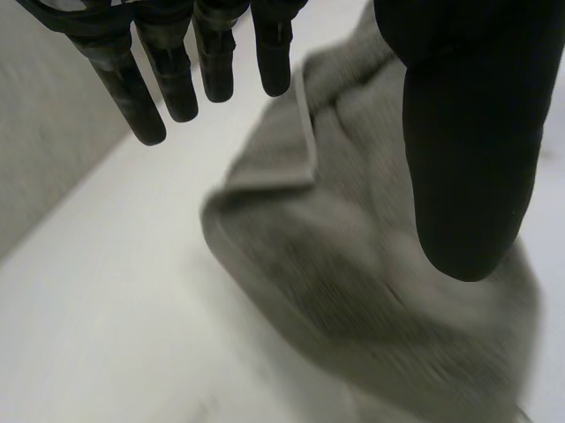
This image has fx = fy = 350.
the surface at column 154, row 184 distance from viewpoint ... 20 in.
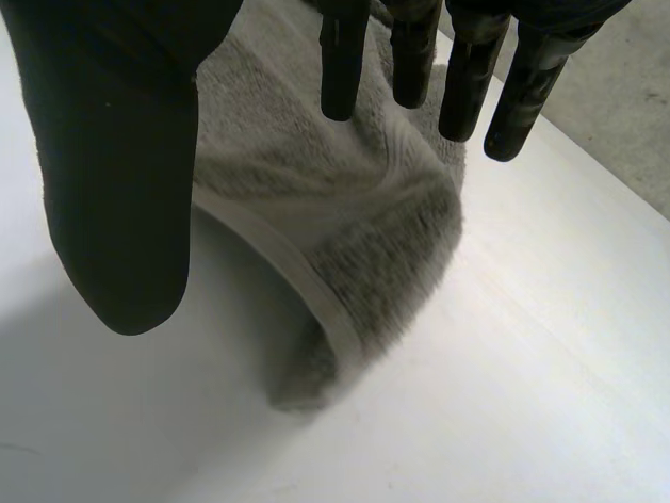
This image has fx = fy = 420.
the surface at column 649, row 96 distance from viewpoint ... 24 in.
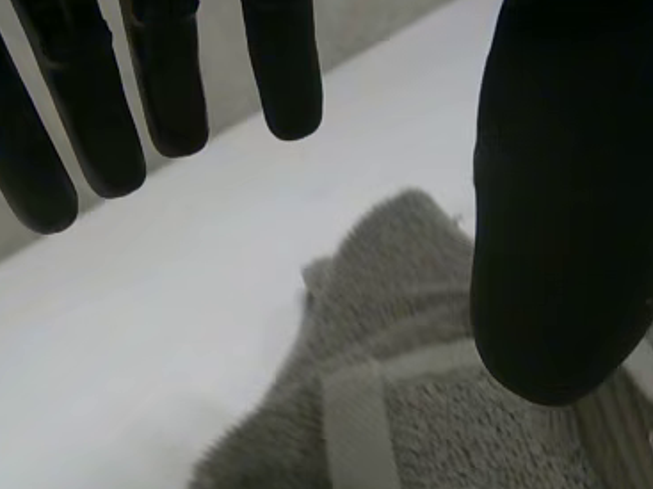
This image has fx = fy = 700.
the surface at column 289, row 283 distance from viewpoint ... 18 in.
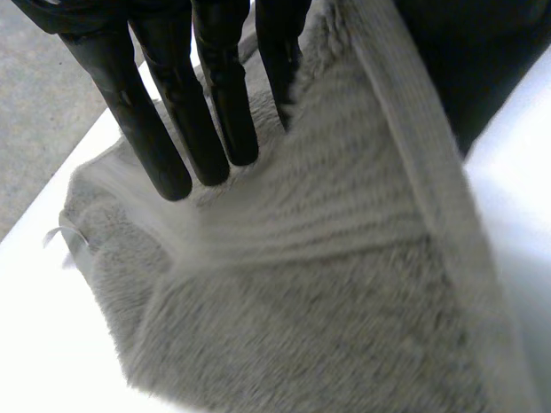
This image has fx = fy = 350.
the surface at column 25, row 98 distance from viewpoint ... 20 in.
